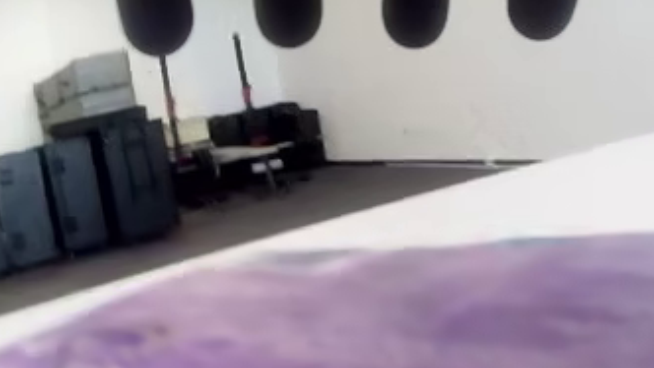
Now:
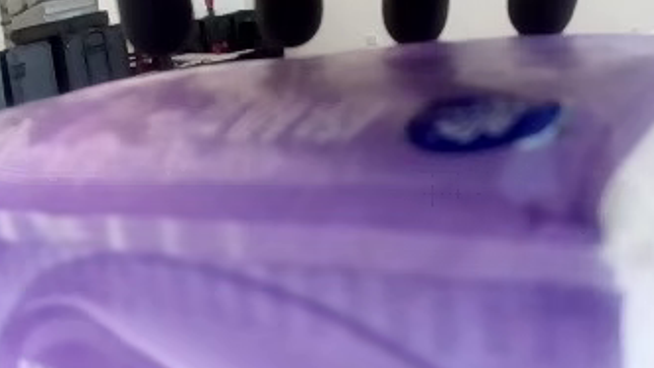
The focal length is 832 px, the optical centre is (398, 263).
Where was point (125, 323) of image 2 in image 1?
out of view
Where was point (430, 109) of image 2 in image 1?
out of view
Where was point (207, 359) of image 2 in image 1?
out of view
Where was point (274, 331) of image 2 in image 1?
out of view
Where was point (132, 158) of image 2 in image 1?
out of view
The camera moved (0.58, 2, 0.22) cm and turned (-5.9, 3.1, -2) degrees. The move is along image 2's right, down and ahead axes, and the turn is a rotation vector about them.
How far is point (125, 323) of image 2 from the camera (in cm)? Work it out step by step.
Match in image 1: out of view, so can't triangulate
Estimated depth: about 7.9 cm
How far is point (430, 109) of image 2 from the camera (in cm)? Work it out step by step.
Match in image 1: out of view, so can't triangulate
Estimated depth: about 6.6 cm
